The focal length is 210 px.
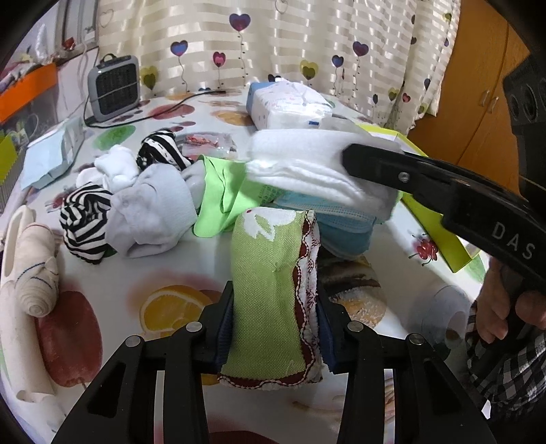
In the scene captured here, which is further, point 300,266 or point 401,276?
point 401,276

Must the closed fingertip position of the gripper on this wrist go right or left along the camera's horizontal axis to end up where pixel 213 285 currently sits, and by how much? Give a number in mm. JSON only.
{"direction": "left", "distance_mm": 41}

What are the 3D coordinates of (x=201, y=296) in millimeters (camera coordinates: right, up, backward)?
(-49, -44, -134)

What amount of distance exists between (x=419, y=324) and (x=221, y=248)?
7.31 inches

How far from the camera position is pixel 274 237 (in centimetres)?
12.3

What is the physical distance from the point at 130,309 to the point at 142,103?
47.3 centimetres

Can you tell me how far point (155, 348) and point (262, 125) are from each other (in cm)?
26.4

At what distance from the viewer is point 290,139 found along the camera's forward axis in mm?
122

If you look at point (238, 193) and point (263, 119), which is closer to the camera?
point (238, 193)

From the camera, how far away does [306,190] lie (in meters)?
0.128

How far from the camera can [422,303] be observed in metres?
0.154

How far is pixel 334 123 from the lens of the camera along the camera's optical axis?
0.703 ft

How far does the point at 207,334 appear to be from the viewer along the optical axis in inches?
2.92

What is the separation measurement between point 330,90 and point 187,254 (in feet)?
2.438

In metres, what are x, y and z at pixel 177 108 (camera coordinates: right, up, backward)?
(-0.186, 0.244, -0.332)

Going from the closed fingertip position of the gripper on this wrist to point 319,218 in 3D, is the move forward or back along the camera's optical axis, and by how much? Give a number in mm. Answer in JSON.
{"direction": "forward", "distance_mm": 21}

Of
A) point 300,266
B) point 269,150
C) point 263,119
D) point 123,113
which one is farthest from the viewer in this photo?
point 123,113

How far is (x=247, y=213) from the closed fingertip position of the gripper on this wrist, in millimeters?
50

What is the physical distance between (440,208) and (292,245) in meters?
0.080

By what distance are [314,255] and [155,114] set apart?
39.0cm

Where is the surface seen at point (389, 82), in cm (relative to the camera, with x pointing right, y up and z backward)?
(52.3, 66.5, -64.9)

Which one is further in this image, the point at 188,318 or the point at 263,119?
the point at 263,119

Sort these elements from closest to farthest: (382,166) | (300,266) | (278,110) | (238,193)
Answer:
1. (382,166)
2. (300,266)
3. (238,193)
4. (278,110)

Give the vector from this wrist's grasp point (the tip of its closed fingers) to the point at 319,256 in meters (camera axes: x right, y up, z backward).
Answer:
(0.039, 0.015, -0.039)

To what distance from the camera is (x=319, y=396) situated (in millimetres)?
103

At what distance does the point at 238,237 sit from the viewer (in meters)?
0.124

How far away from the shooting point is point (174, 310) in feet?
0.408
